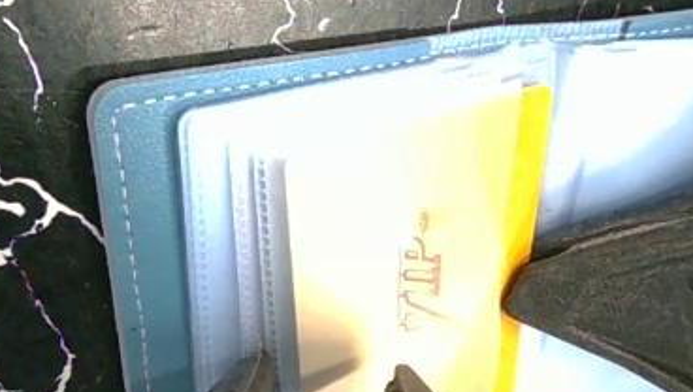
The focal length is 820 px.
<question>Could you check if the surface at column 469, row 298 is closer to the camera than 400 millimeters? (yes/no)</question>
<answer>Yes</answer>
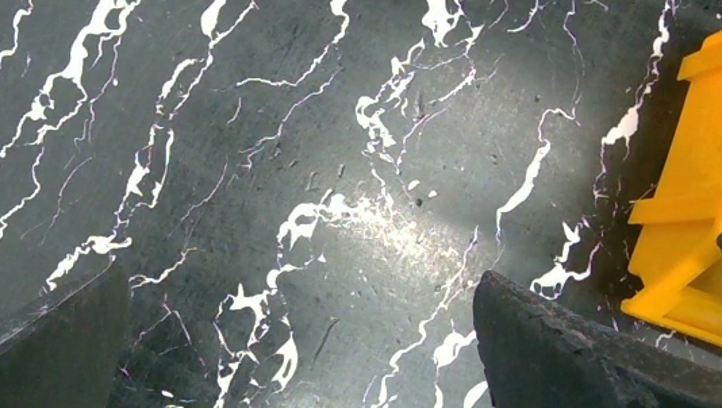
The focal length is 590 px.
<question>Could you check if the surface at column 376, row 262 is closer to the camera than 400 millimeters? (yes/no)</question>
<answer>Yes</answer>
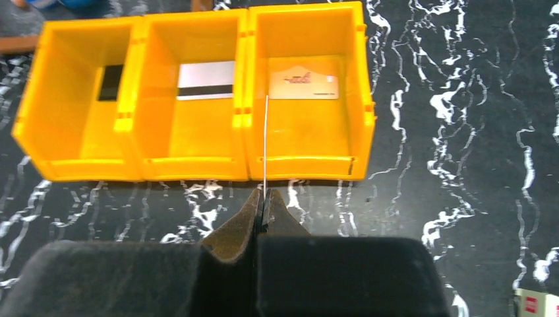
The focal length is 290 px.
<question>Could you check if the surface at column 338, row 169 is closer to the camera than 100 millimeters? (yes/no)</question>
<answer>No</answer>
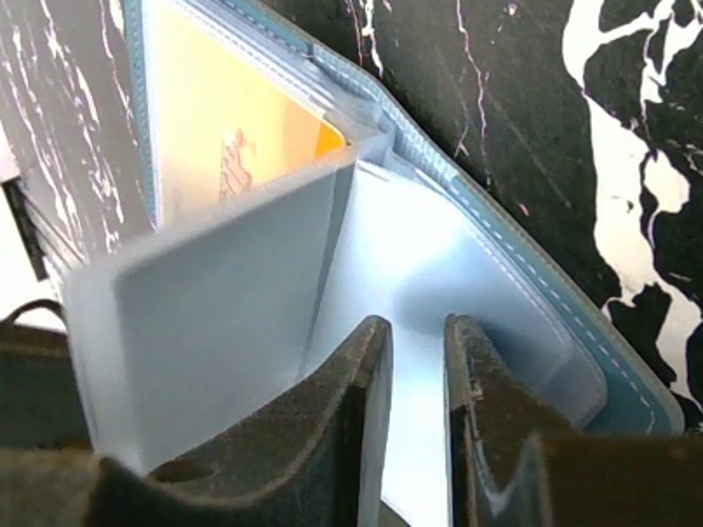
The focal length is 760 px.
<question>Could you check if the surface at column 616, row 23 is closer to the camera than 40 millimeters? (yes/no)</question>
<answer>No</answer>
